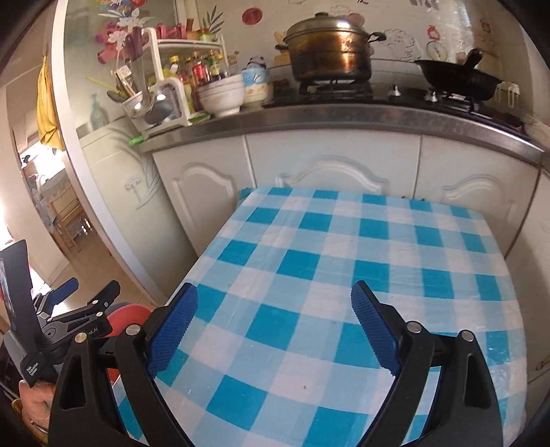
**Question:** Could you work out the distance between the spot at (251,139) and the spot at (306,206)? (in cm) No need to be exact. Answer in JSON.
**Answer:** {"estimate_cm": 22}

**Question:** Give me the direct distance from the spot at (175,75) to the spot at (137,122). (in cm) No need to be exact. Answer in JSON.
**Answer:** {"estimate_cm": 20}

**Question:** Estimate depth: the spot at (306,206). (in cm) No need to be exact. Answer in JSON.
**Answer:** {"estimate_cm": 45}

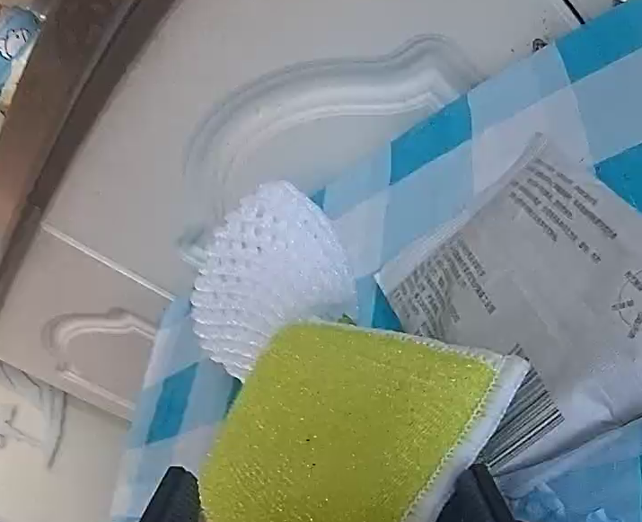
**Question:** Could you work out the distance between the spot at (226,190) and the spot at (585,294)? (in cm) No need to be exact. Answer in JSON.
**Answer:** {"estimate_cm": 29}

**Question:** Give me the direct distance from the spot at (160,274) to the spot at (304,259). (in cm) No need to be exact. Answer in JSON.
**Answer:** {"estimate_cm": 29}

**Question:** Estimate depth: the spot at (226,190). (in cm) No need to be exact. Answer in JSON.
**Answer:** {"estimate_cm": 39}

